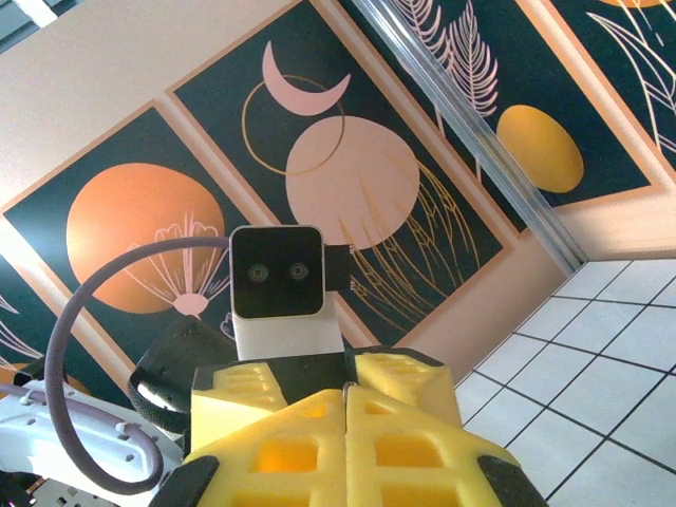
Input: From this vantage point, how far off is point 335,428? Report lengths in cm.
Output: About 7.2 cm
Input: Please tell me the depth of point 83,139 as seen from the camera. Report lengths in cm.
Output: About 70.8 cm
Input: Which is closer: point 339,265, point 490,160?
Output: Point 339,265
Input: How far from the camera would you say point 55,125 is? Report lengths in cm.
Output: About 70.1 cm
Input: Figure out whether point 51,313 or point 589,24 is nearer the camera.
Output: Point 589,24
